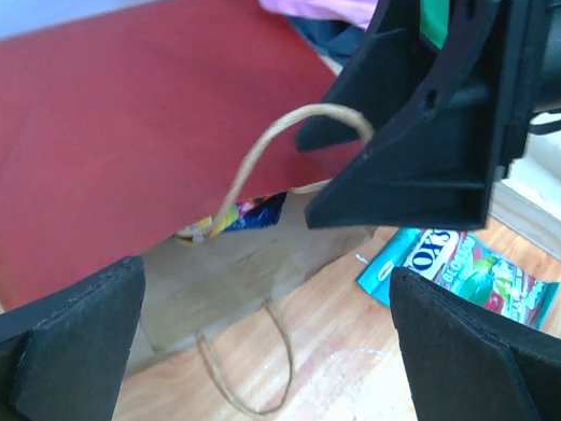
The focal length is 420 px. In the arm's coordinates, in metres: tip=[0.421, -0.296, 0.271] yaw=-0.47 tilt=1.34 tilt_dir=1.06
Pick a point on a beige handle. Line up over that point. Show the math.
Beige handle: at (260, 414)
Going straight down, the gripper lands at: (223, 362)
Offset right in the picture ≈ 0.034 m
Offset up in the picture ≈ -0.041 m
Picture right, in the arm's axes = (cos(yaw), sin(yaw)) = (cos(-0.47), sin(-0.47)) = (0.892, -0.453)
Picture up, in the arm's axes = (-sin(yaw), cos(yaw)) = (0.453, 0.892)
Move = offset right · picture right + offset up · picture up = 0.034 · (0.892, -0.453) + (-0.041) · (0.453, 0.892) = (0.012, -0.052) m
Goal = tip + move = (0.421, -0.296) + (0.012, -0.052) = (0.433, -0.348) m
Length of the move = √(0.012² + (-0.052)²) = 0.053 m
Lined up already (within 0.02 m)? 0.053 ≥ 0.02, so no
